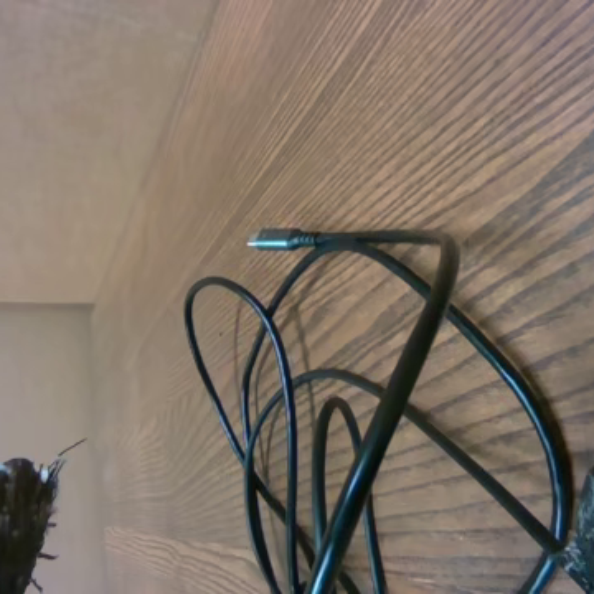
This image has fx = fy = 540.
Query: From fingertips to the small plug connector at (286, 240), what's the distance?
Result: 19.4 cm in a straight line.
